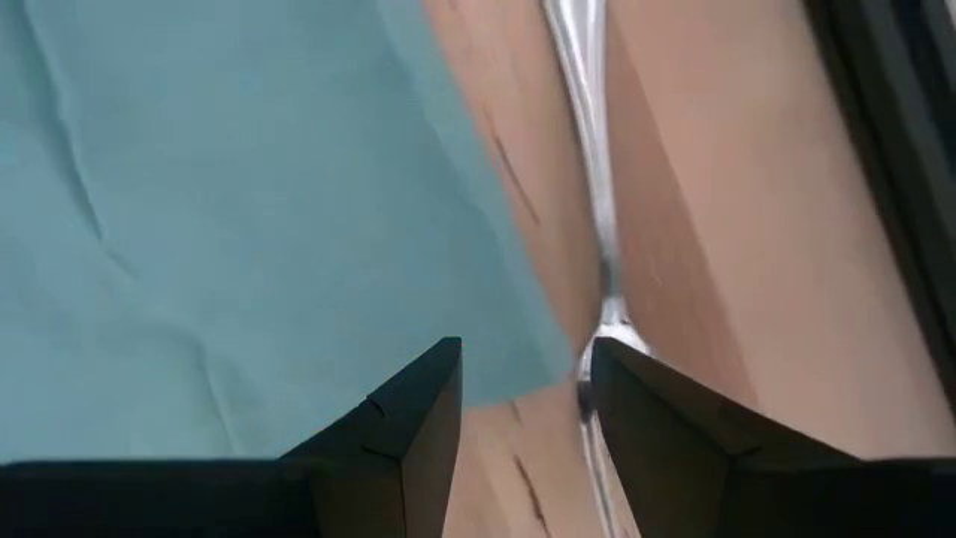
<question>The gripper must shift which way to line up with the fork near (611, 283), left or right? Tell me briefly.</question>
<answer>The answer is right.</answer>
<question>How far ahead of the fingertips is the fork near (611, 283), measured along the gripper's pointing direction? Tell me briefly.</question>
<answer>4.4 cm or so.</answer>
